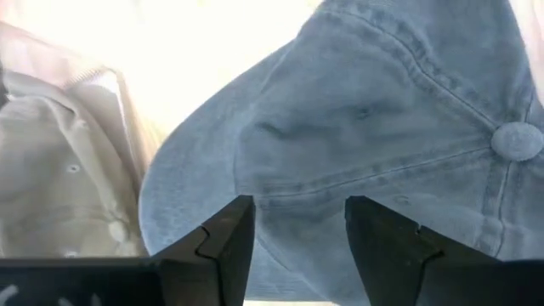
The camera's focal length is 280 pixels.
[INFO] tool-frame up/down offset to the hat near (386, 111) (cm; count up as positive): 3
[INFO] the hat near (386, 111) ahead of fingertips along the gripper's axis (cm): 3
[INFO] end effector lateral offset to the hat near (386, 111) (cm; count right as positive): 4
